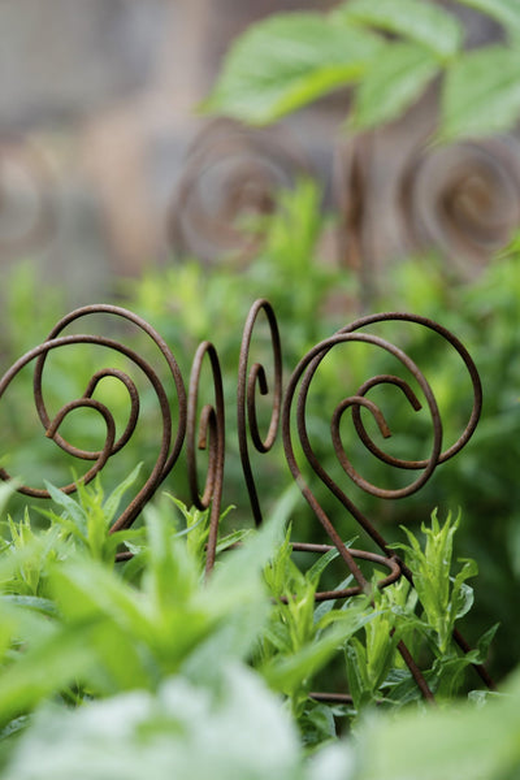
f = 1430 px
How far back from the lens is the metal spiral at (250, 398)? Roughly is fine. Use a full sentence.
The distance between the lens and the metal spiral at (250, 398) is 89 cm.
